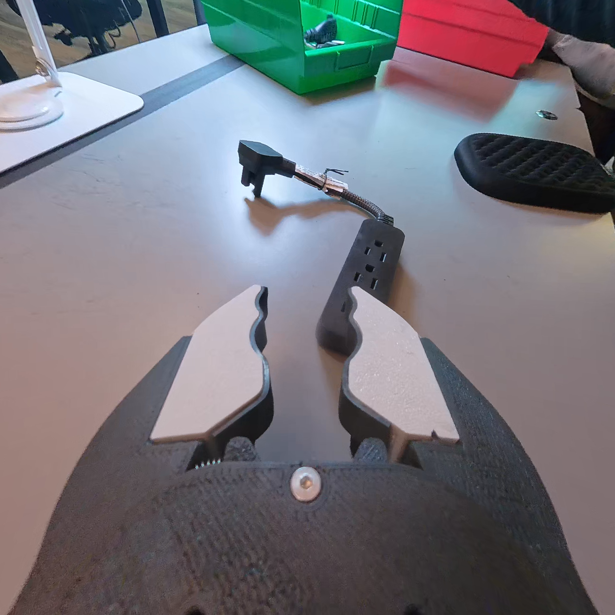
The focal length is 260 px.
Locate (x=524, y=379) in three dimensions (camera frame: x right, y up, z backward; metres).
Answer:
(0.154, -0.051, -0.183)

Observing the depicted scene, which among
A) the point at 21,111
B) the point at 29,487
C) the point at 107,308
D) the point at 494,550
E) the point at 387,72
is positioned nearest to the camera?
the point at 494,550

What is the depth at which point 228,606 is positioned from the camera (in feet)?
0.120

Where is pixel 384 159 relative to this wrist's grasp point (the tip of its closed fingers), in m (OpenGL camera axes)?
(0.097, 0.178, -0.180)

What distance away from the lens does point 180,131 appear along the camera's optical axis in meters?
0.317

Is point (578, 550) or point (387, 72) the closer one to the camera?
point (578, 550)

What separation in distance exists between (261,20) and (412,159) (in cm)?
30.8

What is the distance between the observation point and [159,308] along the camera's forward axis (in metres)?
0.188

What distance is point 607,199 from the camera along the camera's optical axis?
28.9 cm

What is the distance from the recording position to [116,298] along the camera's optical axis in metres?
0.189

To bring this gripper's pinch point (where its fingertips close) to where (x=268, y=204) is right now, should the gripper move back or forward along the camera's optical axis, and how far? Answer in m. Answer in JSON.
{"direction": "forward", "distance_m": 0.115}

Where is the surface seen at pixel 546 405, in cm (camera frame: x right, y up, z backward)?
(16.1, -6.6, -17.4)

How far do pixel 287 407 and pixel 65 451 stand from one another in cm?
12.0

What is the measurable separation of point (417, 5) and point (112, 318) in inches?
31.17

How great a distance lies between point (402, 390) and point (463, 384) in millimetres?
19

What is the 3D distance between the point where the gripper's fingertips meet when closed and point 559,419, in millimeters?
187

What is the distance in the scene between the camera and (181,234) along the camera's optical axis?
228 millimetres

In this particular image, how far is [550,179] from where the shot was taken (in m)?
0.289

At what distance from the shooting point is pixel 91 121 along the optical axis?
30.4 centimetres

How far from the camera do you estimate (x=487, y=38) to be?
506 mm

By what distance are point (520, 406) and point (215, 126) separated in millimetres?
426

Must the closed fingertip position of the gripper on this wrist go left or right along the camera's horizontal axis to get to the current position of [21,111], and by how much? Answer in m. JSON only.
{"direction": "left", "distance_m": 0.321}

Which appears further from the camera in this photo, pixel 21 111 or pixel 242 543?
pixel 21 111

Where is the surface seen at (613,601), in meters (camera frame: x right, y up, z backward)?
(0.149, -0.143, -0.125)

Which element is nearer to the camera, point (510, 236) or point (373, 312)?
point (373, 312)

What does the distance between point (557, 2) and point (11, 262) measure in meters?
0.664

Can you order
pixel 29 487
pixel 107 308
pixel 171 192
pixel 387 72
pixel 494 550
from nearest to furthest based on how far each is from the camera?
pixel 494 550 < pixel 29 487 < pixel 107 308 < pixel 171 192 < pixel 387 72
